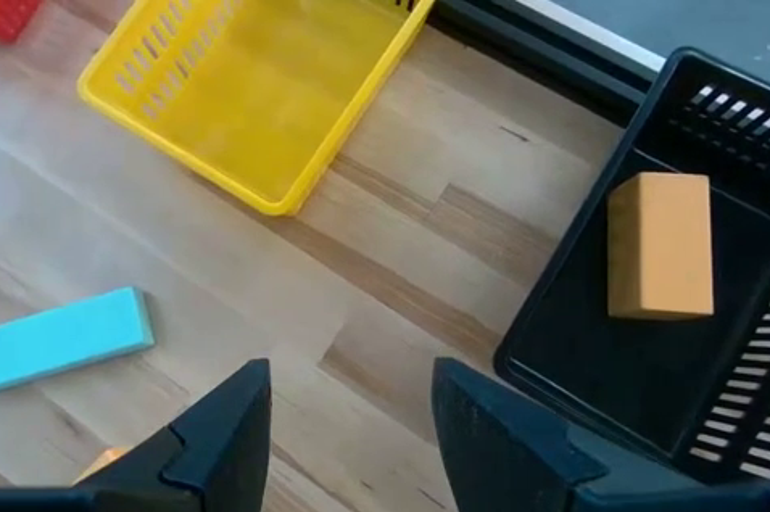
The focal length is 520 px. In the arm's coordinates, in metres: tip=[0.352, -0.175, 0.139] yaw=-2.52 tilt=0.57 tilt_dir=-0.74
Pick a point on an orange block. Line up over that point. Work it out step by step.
Orange block: at (661, 242)
Spot straight below the gripper: (371, 390)
Gap right in the image ≈ 0.123 m
Gap up in the image ≈ 0.061 m
Image right, in the arm's axes = (cos(yaw), sin(yaw)) = (cos(-2.52), sin(-2.52)) = (-0.813, -0.582)
Image up, in the arm's axes = (-sin(yaw), cos(yaw)) = (0.582, -0.813)
Move = gap right × image right + gap up × image up = 0.123 × (-0.813, -0.582) + 0.061 × (0.582, -0.813) = (-0.064, -0.121) m
New position = tip + move = (0.352, -0.175) + (-0.064, -0.121) = (0.288, -0.296) m
Length of the move = √((-0.064)² + (-0.121)²) = 0.137 m
Already lined up (within 0.02 m)? 0.137 ≥ 0.02, so no
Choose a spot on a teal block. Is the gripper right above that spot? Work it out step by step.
Teal block: at (95, 329)
Spot straight below the gripper: (371, 390)
Gap right in the image ≈ -0.132 m
Gap up in the image ≈ 0.028 m
Image right, in the arm's axes = (cos(yaw), sin(yaw)) = (cos(-2.52), sin(-2.52)) = (-0.813, -0.582)
Image up, in the arm's axes = (-sin(yaw), cos(yaw)) = (0.582, -0.813)
Move = gap right × image right + gap up × image up = -0.132 × (-0.813, -0.582) + 0.028 × (0.582, -0.813) = (0.124, 0.054) m
New position = tip + move = (0.352, -0.175) + (0.124, 0.054) = (0.476, -0.121) m
Length of the move = √(0.124² + 0.054²) = 0.135 m
Lined up (within 0.02 m)? 0.135 ≥ 0.02, so no
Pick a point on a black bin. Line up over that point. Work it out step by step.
Black bin: at (693, 387)
Spot straight below the gripper: (371, 390)
Gap right in the image ≈ 0.147 m
Gap up in the image ≈ 0.001 m
Image right, in the arm's axes = (cos(yaw), sin(yaw)) = (cos(-2.52), sin(-2.52)) = (-0.813, -0.582)
Image up, in the arm's axes = (-sin(yaw), cos(yaw)) = (0.582, -0.813)
Move = gap right × image right + gap up × image up = 0.147 × (-0.813, -0.582) + 0.001 × (0.582, -0.813) = (-0.119, -0.086) m
New position = tip + move = (0.352, -0.175) + (-0.119, -0.086) = (0.233, -0.261) m
Length of the move = √((-0.119)² + (-0.086)²) = 0.147 m
Already lined up (within 0.02 m)? 0.147 ≥ 0.02, so no
